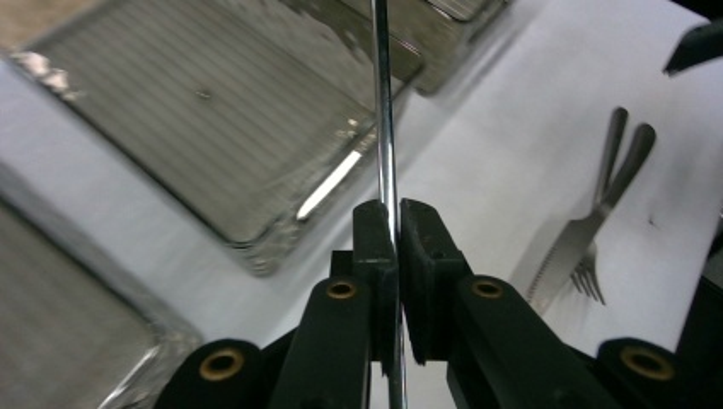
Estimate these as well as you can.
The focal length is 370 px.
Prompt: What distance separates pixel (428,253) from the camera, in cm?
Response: 7.4 cm

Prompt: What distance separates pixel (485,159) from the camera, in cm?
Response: 28.7 cm

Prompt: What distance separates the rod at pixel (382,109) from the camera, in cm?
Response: 9.5 cm

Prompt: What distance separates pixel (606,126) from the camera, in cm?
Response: 31.4 cm

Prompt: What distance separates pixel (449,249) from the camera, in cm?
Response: 7.6 cm

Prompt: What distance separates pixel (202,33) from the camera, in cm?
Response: 29.7 cm

